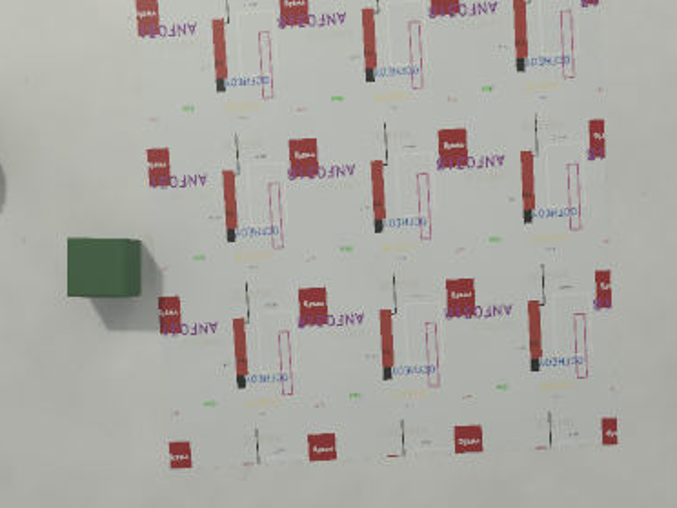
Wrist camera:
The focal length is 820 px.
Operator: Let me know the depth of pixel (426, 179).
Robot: roughly 38.2 centimeters
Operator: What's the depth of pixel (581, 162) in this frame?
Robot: roughly 38.0 centimeters
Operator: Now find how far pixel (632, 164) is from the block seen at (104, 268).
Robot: roughly 24.1 centimeters
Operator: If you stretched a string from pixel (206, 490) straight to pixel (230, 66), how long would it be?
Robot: roughly 19.8 centimeters
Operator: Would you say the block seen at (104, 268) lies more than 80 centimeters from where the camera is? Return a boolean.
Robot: false
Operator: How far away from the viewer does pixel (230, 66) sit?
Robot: roughly 38.6 centimeters
